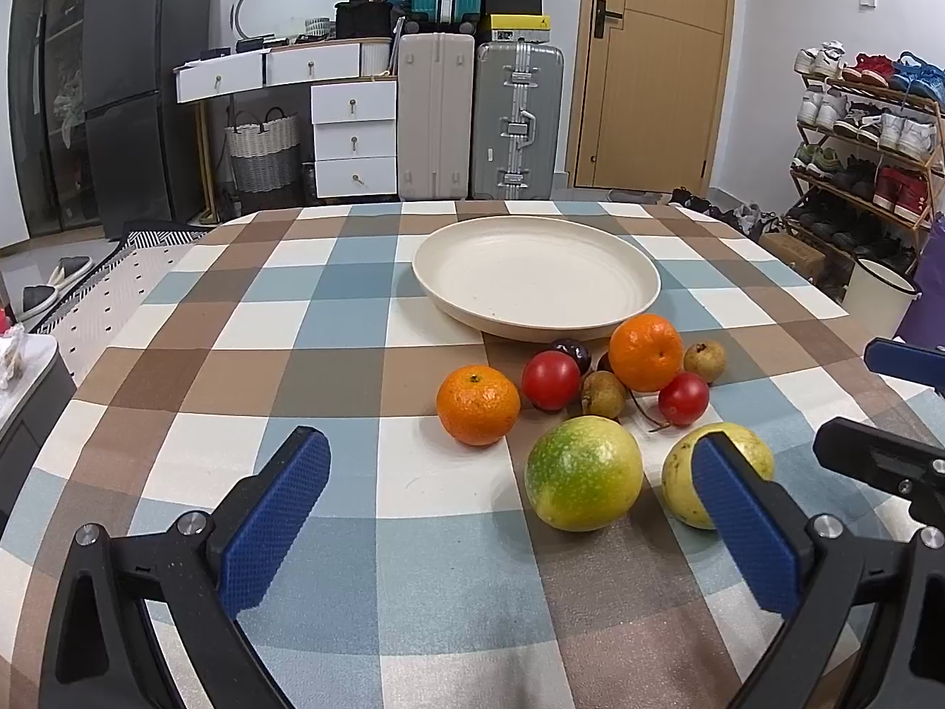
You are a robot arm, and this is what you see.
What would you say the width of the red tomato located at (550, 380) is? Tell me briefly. Around 3.3cm across.
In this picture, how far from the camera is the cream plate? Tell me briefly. Close to 37.4cm.
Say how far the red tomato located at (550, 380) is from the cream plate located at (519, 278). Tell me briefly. Close to 15.4cm.
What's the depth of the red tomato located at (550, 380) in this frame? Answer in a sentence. The depth is 23.4cm.
